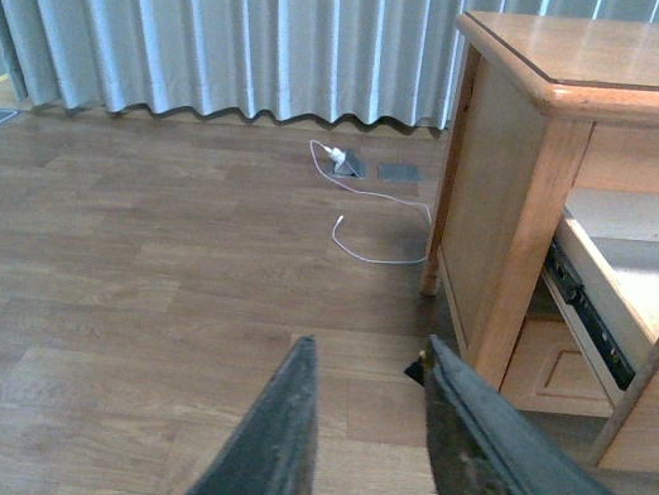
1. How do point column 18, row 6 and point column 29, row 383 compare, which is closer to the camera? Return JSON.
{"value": "point column 29, row 383"}
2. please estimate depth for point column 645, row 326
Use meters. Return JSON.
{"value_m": 0.35}
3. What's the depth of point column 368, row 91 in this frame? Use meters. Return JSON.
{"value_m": 1.72}
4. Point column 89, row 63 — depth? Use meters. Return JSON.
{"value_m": 1.72}
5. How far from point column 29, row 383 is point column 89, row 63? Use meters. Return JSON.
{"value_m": 1.33}
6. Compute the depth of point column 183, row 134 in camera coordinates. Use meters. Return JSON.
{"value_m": 1.68}
